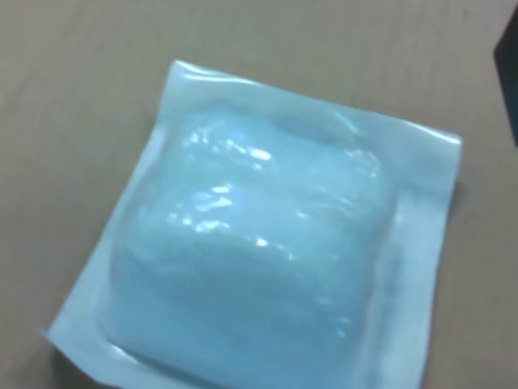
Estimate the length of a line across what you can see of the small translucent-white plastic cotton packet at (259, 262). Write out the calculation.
Physical size ≈ 7.3 cm
Opposite edges: (108, 223), (431, 308)
Size in pixels = √((431 - 108)² + (308 - 223)²) = 334 px
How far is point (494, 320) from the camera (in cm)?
15.9
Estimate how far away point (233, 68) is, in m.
0.211
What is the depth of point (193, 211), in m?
0.138
